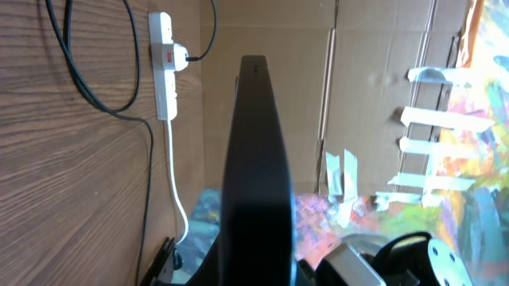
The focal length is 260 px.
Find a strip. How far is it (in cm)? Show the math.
Position in the image: (451, 120)
Edges: (402, 116), (488, 127)
Size in pixels = √((488 − 402)² + (127 − 116)²) = 87 px
Real size ≈ 31.3 cm
Depth = focal length × real size / size in pixels = 260 × 31.3 / 87 = 93.5 cm
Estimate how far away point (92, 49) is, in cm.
32.2
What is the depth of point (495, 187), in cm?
97.2
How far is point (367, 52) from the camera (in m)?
0.870
